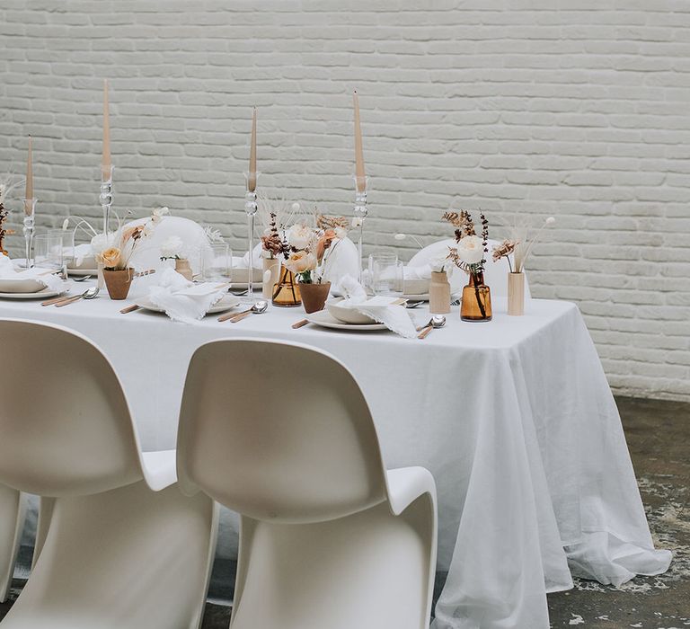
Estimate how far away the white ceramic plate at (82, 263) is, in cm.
325.4
